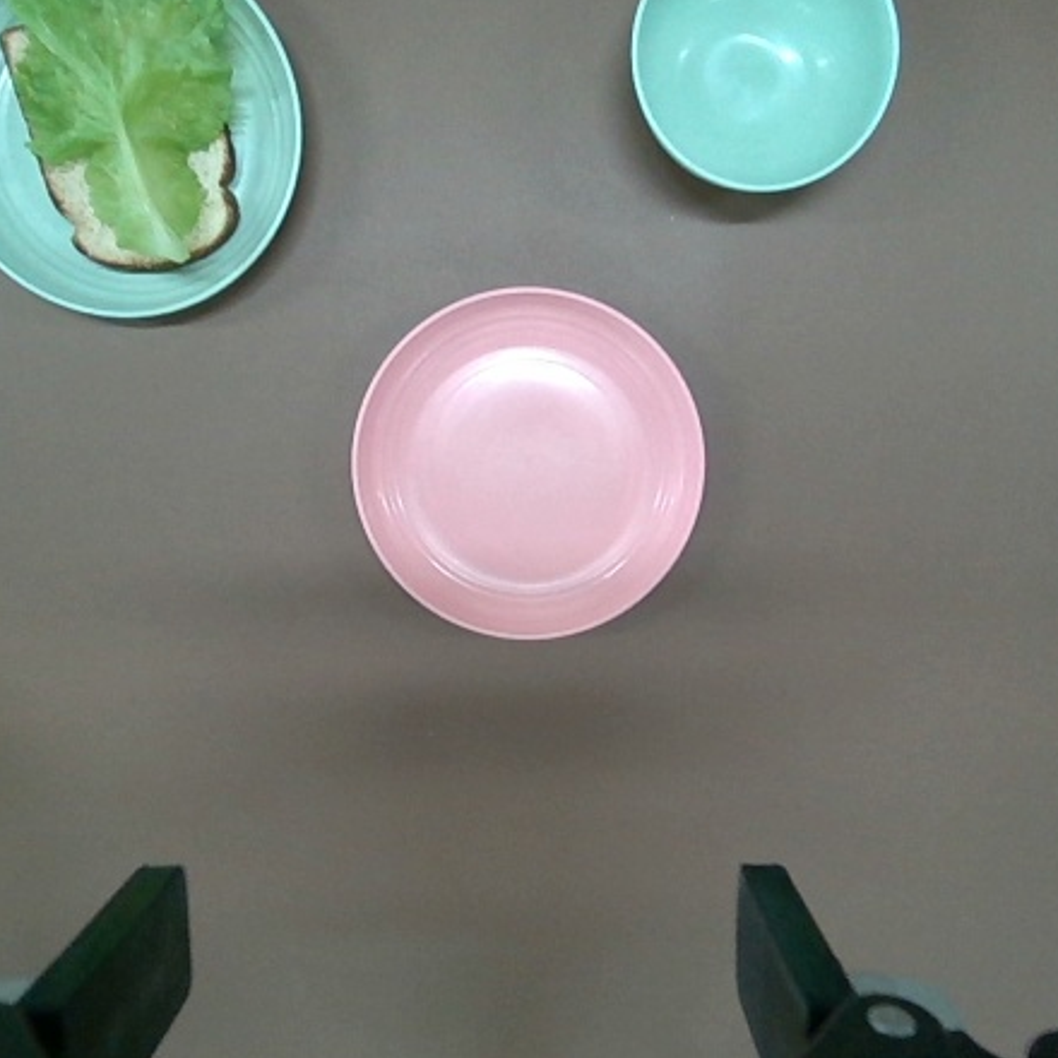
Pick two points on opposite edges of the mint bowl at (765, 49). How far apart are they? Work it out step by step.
True size ≈ 13.2 cm
Opposite edges: (633, 69), (898, 69)
Apparent size = 898 - 633 = 265 px
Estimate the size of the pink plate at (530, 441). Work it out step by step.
True size ≈ 19.4 cm
Opposite edges: (529, 289), (529, 638)
Apparent size = 638 - 289 = 349 px
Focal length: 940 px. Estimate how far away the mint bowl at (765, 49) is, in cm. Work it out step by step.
Distance from the camera = focal length × true size / apparent size = 940 × 13.2 / 265 = 46.8 cm
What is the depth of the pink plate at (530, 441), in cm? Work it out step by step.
Distance from the camera = focal length × true size / apparent size = 940 × 19.4 / 349 = 52.3 cm
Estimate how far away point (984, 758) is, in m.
0.570
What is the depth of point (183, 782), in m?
0.571
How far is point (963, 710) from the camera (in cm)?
56.5
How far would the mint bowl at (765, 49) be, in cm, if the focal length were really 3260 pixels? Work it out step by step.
Distance from the camera = focal length × true size / apparent size = 3260 × 13.2 / 265 = 162.4 cm
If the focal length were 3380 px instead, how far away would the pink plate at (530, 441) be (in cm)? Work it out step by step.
Distance from the camera = focal length × true size / apparent size = 3380 × 19.4 / 349 = 187.9 cm
